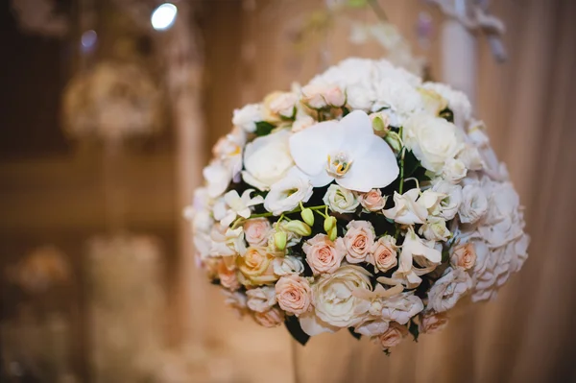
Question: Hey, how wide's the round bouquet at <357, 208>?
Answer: Looks like 0.330 m.

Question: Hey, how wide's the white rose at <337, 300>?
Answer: Looks like 0.058 m.

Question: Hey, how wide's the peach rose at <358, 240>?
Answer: Looks like 0.040 m.

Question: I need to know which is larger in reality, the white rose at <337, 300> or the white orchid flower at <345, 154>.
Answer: Probably the white orchid flower.

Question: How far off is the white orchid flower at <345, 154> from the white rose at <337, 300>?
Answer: Approximately 0.144 m.

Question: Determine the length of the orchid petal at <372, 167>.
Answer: About 0.056 m.

